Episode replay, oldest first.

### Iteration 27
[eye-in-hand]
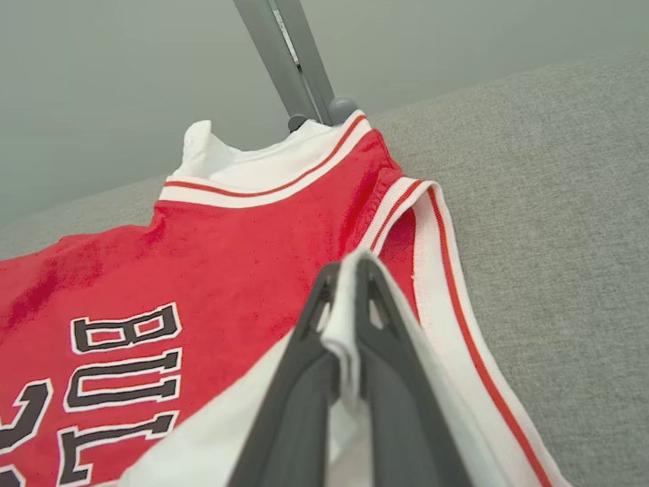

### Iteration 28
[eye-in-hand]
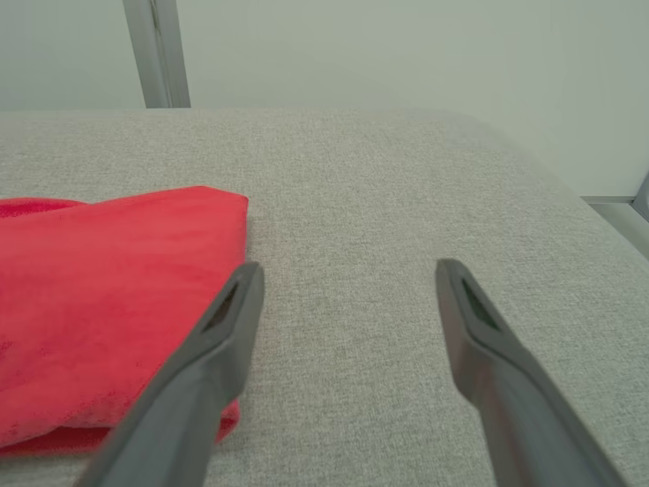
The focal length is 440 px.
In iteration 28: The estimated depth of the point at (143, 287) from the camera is 19.2 centimeters.
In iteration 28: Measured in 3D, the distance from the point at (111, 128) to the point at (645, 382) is 43.8 centimeters.
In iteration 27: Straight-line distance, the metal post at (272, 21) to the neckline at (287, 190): 36.9 centimeters.
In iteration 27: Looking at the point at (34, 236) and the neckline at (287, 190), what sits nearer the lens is the neckline at (287, 190).
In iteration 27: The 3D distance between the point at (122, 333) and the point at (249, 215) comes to 9.6 centimeters.
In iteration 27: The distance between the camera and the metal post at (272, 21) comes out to 54.1 centimeters.
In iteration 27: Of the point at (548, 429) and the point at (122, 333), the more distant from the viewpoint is the point at (122, 333).
